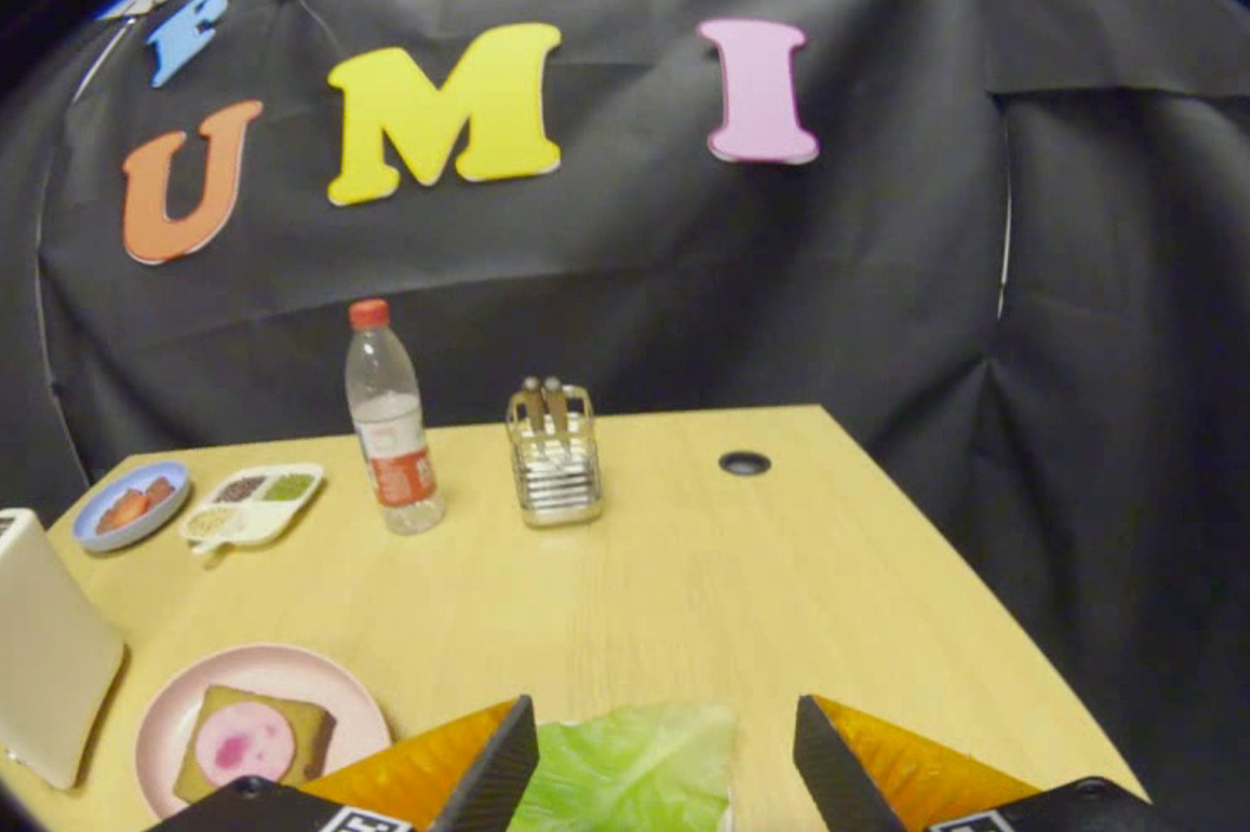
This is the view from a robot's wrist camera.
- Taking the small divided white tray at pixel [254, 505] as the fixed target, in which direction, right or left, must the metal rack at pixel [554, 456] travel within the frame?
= left
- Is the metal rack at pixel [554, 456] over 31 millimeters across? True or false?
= True
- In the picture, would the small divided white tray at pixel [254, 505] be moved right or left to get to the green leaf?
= right
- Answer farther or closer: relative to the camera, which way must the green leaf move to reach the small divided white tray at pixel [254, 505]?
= farther
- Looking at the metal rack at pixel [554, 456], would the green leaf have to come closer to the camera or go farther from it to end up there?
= farther
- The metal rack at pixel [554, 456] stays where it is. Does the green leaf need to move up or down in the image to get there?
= up
